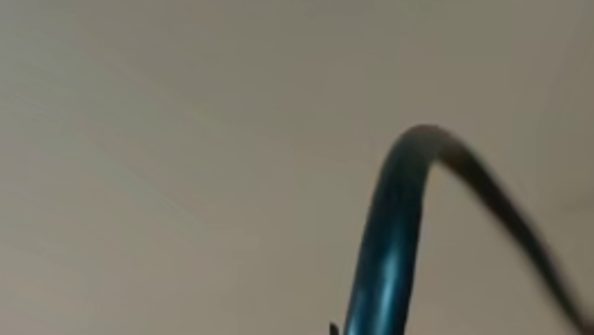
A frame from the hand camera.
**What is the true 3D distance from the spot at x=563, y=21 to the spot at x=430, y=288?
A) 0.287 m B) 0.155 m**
A

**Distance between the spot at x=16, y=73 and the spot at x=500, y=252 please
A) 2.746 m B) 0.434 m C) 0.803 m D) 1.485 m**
B

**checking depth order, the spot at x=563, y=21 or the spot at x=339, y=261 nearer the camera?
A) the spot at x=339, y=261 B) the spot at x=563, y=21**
B

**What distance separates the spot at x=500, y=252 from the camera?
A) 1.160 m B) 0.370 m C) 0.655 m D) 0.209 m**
C

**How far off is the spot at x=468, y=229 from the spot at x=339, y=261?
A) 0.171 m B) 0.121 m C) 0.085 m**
B

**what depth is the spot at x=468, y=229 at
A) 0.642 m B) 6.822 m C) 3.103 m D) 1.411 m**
A

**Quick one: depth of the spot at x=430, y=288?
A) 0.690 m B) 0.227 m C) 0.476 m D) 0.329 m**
A

